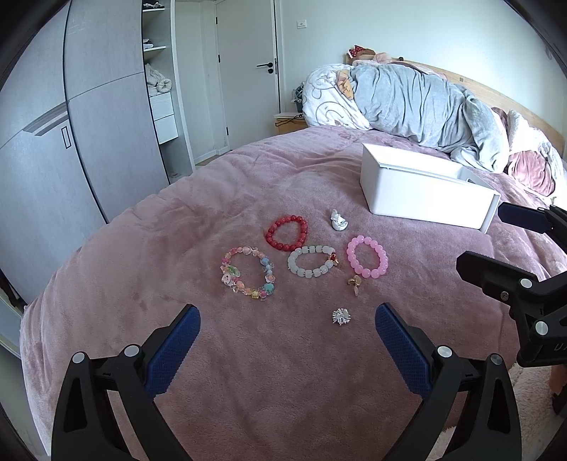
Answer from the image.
- From this vantage point, how far off is the open white box at (425, 199)?
- 33.0 centimetres
- From this vantage point, how far off is the white door at (248, 71)?
- 164.5 centimetres
- From this vantage point, how far off is the rolled grey duvet at (425, 103)?
- 70.4 centimetres
- From this vantage point, how far off is the spot at (147, 357)?
- 6.1 centimetres
